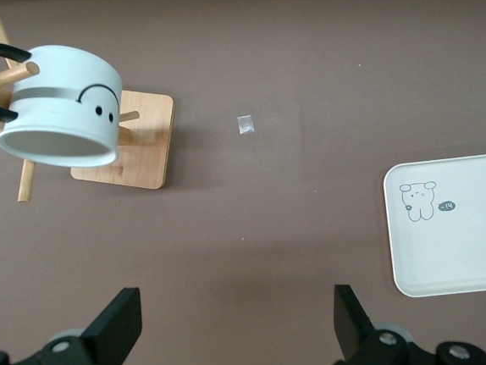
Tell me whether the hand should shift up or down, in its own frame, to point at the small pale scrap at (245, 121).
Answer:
Up
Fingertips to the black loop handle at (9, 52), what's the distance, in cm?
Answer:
Roughly 24.6 centimetres
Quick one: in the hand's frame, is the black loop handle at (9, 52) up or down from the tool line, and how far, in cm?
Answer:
14.3 centimetres up
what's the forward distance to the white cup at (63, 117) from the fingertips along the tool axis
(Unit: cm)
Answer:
Roughly 10.4 centimetres
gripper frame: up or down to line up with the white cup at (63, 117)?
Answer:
Up
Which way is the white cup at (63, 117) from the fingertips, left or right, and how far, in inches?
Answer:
5.8 inches left
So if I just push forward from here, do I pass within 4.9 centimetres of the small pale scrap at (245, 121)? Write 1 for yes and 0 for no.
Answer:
0
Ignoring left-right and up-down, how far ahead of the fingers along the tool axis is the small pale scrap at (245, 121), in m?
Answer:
Roughly 0.405 metres
